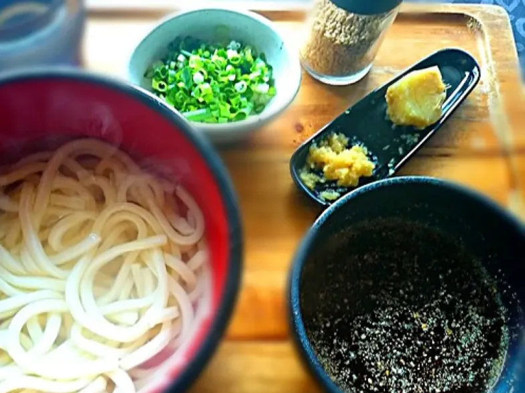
From where this photo was taken, how far away is the dark dipping sauce at pixel [405, 322]?
a. 0.314 metres
b. 0.571 metres
c. 0.172 metres
d. 1.041 metres
Answer: b
From where this photo was taken, how far away is the black spoon rest at pixel [383, 130]?
a. 0.620 metres
b. 1.332 metres
c. 0.909 metres
d. 0.423 metres
Answer: a
From where this photo was taken, how far away is the green onion garnish at pixel [213, 80]?
a. 1.125 metres
b. 0.624 metres
Answer: b
From where this photo was taken, how far away is the yellow ginger paste at pixel [336, 164]?
a. 0.596 metres
b. 6.122 metres
c. 2.817 metres
d. 1.296 metres
Answer: a
